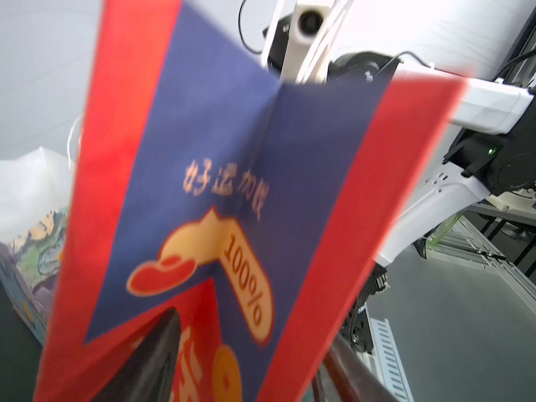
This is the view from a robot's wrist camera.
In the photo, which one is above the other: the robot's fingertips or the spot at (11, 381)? the robot's fingertips
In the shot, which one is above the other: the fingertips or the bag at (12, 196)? the bag at (12, 196)
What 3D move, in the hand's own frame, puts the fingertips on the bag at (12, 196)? left by 34.4 cm, down by 6.7 cm, forward by 23.7 cm
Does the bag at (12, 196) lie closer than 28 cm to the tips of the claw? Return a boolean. false
